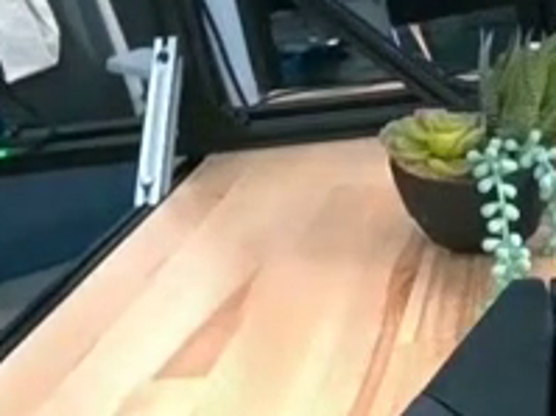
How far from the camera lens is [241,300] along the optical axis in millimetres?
561

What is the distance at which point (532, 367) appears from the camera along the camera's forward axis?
78mm

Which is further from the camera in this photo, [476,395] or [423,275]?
[423,275]

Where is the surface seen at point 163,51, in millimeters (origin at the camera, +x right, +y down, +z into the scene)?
(-93, -134, 804)

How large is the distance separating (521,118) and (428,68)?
10.27 inches

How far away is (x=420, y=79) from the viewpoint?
0.756 meters

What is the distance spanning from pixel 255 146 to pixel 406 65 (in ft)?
0.520

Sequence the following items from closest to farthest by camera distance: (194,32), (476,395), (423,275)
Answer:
(476,395) < (423,275) < (194,32)

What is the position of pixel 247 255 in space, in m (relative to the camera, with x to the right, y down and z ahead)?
(-0.017, 0.031, 0.614)

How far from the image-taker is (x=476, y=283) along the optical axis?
507 mm

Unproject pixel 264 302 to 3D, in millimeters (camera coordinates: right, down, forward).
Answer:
(-5, 55, 550)

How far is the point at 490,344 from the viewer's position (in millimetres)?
84

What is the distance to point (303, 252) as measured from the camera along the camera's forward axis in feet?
1.964

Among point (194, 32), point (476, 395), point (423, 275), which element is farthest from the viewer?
point (194, 32)

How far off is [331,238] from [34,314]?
188 millimetres

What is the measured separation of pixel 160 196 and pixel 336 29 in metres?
0.198

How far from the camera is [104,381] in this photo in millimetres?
509

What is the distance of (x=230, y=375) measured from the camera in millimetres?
484

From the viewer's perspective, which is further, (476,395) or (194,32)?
(194,32)

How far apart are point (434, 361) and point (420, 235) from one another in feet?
0.483

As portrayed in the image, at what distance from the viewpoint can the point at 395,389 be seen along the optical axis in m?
0.435
